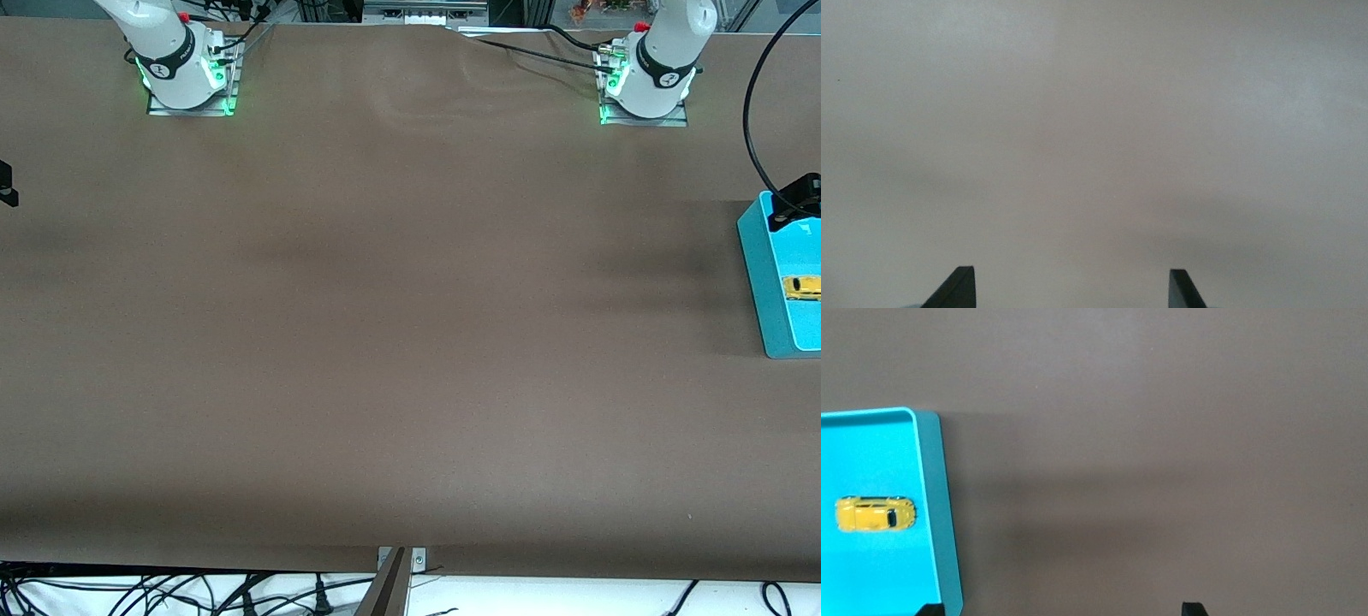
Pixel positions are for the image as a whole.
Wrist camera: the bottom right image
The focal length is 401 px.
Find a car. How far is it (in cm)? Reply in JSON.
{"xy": [876, 513], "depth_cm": 54.6}
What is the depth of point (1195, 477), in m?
0.579
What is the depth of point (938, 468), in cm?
52.4
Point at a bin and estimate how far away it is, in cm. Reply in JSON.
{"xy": [932, 506], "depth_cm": 49.2}
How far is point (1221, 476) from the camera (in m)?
0.579
